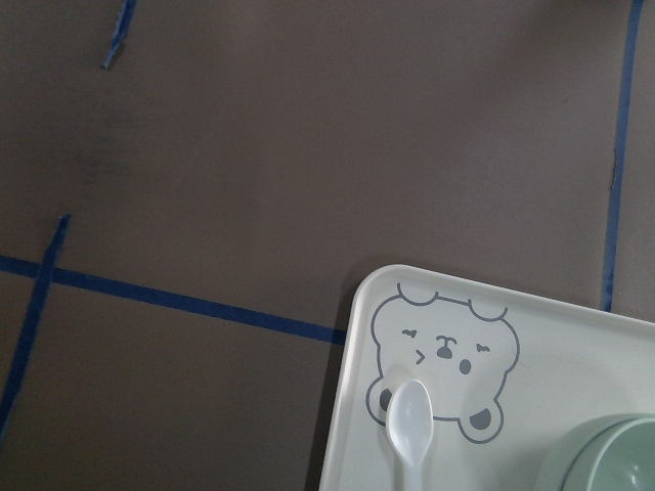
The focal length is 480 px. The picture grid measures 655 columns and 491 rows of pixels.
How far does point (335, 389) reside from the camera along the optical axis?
33.0cm

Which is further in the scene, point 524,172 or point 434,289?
point 524,172

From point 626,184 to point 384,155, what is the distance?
20.5 centimetres

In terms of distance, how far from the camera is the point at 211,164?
1.111 feet

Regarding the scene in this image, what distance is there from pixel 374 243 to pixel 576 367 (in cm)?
17.9

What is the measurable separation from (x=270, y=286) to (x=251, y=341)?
0.039 metres

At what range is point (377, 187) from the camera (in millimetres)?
355

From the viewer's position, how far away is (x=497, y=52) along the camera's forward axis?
15.25 inches

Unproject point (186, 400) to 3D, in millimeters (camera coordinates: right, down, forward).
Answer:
(-93, 101, 315)

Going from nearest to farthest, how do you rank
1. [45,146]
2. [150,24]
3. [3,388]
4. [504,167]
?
[3,388]
[45,146]
[150,24]
[504,167]

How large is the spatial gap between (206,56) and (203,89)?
2.6cm

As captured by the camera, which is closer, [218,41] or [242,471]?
[242,471]

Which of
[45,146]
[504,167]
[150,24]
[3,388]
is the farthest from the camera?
[504,167]

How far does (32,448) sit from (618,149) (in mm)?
483

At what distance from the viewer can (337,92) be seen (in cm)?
36.1

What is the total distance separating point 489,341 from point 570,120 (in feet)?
0.639

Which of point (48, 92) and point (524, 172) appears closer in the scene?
point (48, 92)

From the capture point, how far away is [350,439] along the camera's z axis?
323 mm

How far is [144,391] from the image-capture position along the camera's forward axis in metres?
0.312

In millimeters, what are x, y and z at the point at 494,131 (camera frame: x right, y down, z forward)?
(132, -93, 377)

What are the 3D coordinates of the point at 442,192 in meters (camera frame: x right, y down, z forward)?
(0.087, -0.042, 0.363)

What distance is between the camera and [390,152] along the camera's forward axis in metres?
0.361

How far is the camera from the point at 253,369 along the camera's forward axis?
12.74 inches
